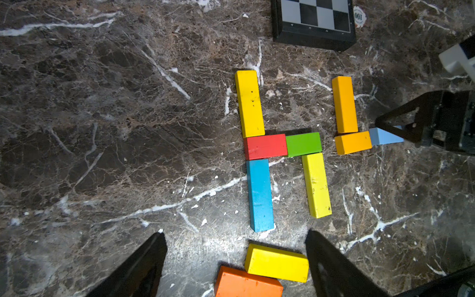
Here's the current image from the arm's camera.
Input: For alignment with the yellow bar at (246, 76), how should the TCP move sideways and vertically in the tool frame in cm? Answer in a sentence.
Output: The alignment correction needed for the yellow bar at (246, 76) in the gripper frame is 2 cm to the right and 6 cm up.
Input: Please report the left/right offset of the light-blue block at (381, 137) from the gripper. In cm, please. Answer in a sentence.
Output: With respect to the gripper tips, the lateral displacement of the light-blue block at (381, 137) is 26 cm to the right.
Input: Find the left/right offset of the short blue block at (258, 166) relative to the tips of the gripper. In cm, please. Answer in a sentence.
Output: The sideways correction needed to align the end effector with the short blue block at (258, 166) is 3 cm to the right.
Input: How far ahead of your fingertips is the short blue block at (258, 166), counting only the way the gripper faces in cm? Answer in a sentence.
Output: Along where the gripper points, the separation between its tips and the short blue block at (258, 166) is 13 cm.
